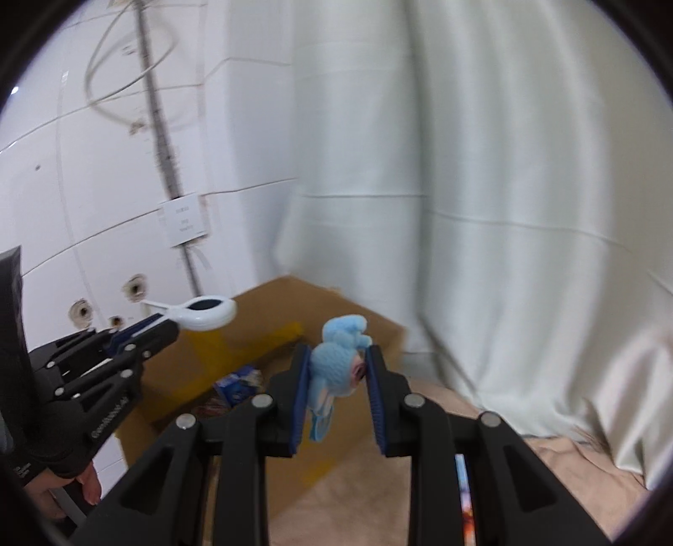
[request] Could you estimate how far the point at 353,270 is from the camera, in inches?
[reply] 12.3 in or so.
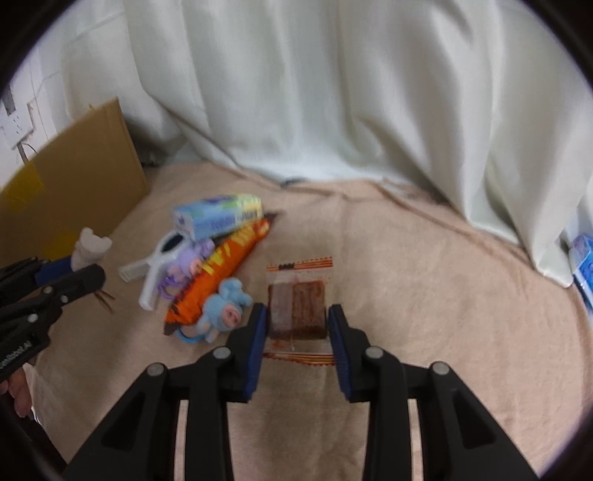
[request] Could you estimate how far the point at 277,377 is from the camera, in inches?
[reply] 5.0 in or so.
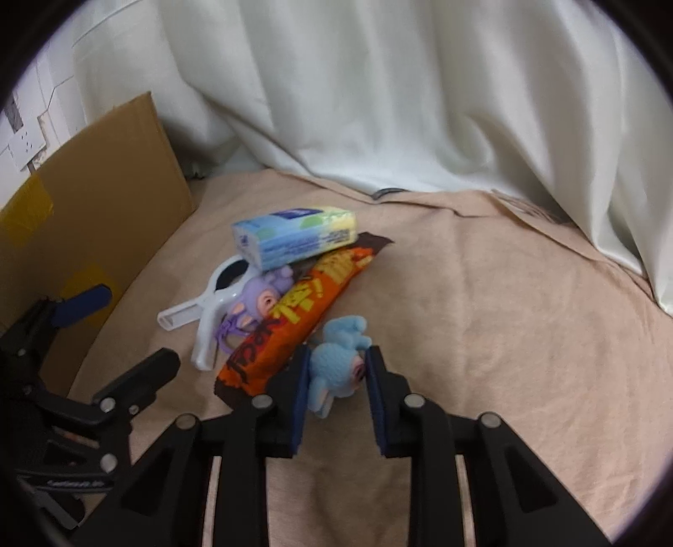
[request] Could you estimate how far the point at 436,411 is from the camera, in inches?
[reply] 2.8 in or so.
